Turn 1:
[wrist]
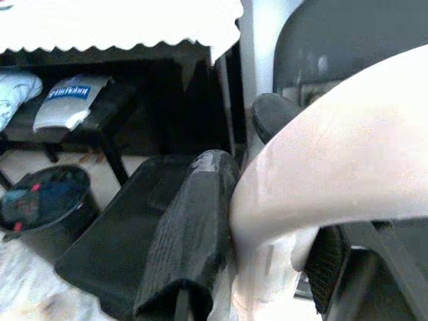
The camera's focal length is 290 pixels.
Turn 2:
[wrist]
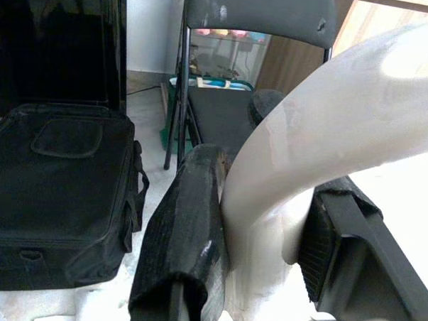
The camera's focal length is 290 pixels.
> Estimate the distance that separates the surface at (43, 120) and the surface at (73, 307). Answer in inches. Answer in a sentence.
The straight-line distance between the surface at (43, 120) and the surface at (73, 307) is 21.2 inches.
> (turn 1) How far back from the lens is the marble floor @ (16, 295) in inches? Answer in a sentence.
Measured from the camera, the marble floor @ (16, 295) is 36.9 inches away.
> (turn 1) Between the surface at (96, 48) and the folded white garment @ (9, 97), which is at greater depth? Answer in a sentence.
Comparing the folded white garment @ (9, 97) and the surface at (96, 48), the more distant object is the folded white garment @ (9, 97).
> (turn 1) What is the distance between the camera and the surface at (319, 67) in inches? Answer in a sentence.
The camera depth at the surface at (319, 67) is 22.1 inches.
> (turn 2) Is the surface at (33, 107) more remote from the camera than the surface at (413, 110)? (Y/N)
Y
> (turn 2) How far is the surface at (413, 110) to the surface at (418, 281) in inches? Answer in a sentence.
The distance from the surface at (413, 110) to the surface at (418, 281) is 1.5 inches.
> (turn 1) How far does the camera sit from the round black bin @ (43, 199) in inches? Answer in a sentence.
The round black bin @ (43, 199) appears at a camera distance of 34.2 inches.
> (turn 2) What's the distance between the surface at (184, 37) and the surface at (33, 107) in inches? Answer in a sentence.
The distance separating the surface at (184, 37) and the surface at (33, 107) is roughly 22.0 inches.
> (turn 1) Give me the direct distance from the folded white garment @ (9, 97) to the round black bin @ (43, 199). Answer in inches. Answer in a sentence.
The round black bin @ (43, 199) lies at a distance from the folded white garment @ (9, 97) of about 13.4 inches.
